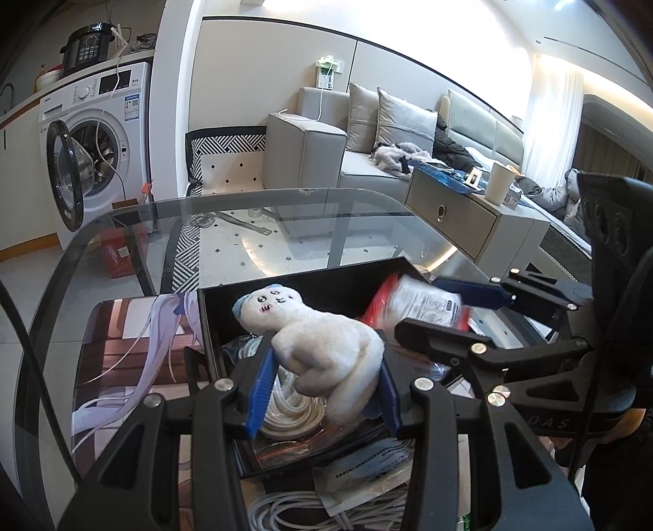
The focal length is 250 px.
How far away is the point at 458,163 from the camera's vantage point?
1447 mm

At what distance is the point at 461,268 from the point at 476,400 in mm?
363

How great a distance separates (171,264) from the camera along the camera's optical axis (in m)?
0.275

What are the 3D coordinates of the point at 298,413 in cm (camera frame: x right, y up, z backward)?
(-1.8, -9.6, -15.0)

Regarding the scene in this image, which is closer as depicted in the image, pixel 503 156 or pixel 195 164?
pixel 195 164

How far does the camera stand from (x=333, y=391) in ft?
0.300

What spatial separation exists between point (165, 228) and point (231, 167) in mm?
1356

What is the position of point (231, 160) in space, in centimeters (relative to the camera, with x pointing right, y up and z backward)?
(-61.5, 72.8, -144.7)

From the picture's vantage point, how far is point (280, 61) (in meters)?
1.134

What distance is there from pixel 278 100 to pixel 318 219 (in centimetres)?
130.7

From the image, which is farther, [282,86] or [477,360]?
[282,86]

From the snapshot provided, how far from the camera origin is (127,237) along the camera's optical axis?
0.300 metres

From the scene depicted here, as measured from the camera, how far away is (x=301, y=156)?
91.8 cm

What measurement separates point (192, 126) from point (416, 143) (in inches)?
54.62

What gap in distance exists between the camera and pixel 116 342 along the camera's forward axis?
170 mm

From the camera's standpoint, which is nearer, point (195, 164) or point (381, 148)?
point (381, 148)

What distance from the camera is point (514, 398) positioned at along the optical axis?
0.065m
